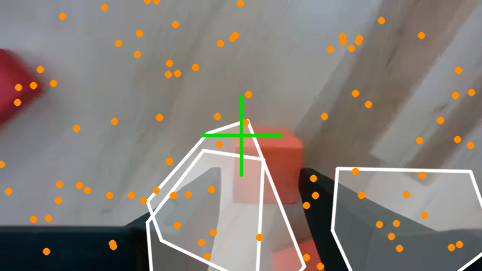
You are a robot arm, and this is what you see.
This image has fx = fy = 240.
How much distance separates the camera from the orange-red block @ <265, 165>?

roughly 103 mm

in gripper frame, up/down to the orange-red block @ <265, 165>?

up by 9 mm

